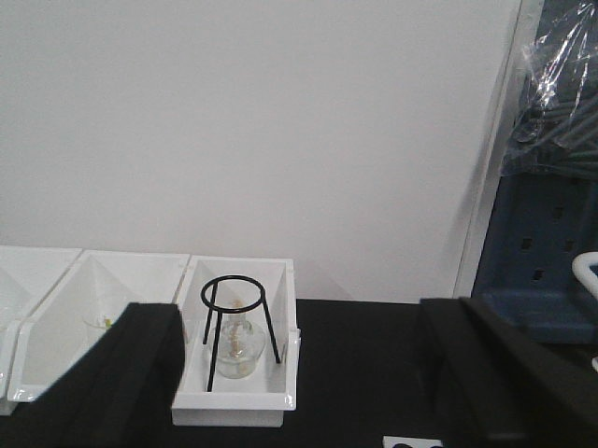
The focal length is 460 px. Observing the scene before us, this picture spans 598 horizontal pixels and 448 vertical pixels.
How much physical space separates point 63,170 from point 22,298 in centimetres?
20.5

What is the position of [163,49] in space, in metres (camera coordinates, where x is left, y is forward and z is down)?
(0.184, 0.642, -0.222)

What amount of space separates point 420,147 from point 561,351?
15.14 inches

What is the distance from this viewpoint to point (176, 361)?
10.6cm

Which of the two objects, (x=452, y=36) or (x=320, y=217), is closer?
(x=452, y=36)

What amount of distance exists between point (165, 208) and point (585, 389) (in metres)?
0.711

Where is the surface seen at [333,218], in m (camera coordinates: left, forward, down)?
(-0.058, 0.753, 0.015)

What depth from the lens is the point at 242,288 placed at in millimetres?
647

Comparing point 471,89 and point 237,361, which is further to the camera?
point 471,89

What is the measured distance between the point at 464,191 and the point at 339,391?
0.365 metres

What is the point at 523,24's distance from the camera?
2.092 ft

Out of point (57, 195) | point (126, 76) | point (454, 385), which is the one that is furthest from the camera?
point (57, 195)

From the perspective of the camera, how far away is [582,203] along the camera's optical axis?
0.723 m

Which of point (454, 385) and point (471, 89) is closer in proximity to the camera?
point (454, 385)

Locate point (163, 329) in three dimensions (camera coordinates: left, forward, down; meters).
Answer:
(0.028, 0.098, 0.025)

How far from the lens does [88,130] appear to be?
685 mm

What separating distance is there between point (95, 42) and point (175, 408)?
0.485 m

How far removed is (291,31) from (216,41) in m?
0.105

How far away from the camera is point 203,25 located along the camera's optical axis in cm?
63.1

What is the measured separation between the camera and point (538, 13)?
626mm

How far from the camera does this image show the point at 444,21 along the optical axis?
63.8 centimetres

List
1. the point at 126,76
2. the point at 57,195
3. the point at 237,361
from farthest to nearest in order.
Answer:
the point at 57,195
the point at 126,76
the point at 237,361

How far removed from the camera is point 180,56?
0.646 m
